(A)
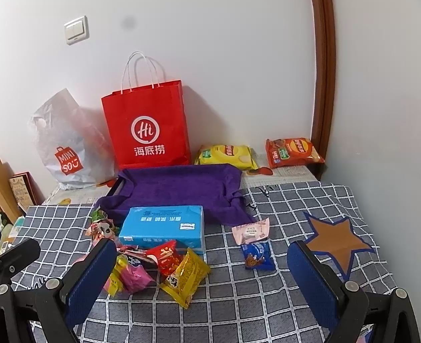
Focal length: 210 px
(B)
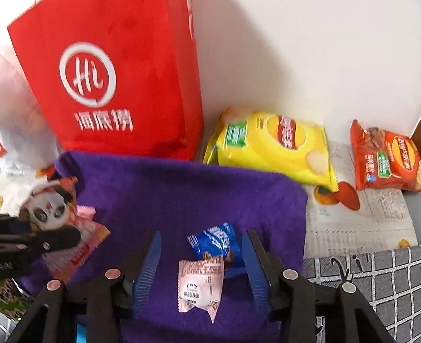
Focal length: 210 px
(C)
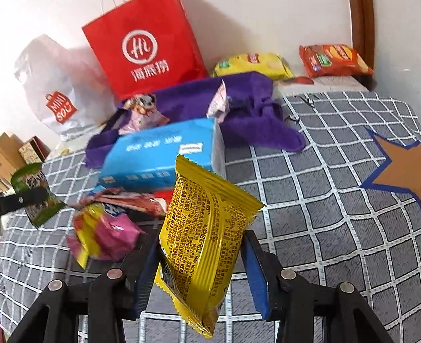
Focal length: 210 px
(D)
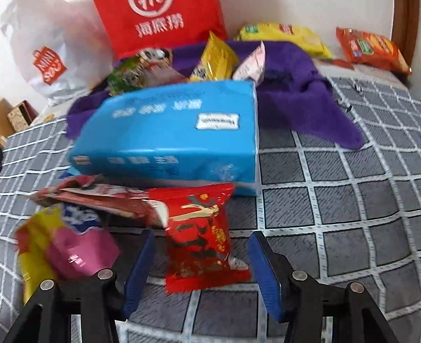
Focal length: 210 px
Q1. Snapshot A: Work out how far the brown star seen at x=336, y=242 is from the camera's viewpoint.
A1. Around 13.7 inches

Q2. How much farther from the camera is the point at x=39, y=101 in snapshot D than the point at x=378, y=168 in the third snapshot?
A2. 14.3 inches

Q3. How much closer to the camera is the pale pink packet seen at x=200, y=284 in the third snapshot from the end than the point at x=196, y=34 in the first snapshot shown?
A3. 14.7 inches

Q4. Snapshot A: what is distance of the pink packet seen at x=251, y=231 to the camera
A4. Around 15.0 inches

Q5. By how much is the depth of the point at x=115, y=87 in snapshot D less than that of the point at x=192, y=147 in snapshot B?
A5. 2.2 inches

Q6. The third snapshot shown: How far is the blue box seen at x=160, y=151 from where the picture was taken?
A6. Around 9.2 inches

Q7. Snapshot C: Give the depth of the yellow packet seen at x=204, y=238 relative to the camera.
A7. Around 3.5 inches

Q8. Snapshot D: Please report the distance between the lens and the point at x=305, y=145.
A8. Around 7.1 inches

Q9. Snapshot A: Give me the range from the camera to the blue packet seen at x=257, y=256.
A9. Around 13.4 inches

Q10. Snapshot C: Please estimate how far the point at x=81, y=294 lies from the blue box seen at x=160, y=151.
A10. Around 7.5 inches

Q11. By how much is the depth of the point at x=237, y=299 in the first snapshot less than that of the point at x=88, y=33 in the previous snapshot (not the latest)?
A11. 2.4 inches

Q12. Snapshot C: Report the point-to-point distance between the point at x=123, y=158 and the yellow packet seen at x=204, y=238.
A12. Around 7.8 inches

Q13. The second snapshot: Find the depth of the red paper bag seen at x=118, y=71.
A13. Around 7.0 inches

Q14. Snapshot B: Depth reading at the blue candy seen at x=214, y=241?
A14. Around 7.9 inches

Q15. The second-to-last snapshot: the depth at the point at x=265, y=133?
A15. Around 10.7 inches

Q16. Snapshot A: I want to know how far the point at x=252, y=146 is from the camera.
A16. Around 28.6 inches

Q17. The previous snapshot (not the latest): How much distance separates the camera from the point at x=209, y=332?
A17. Around 3.3 inches

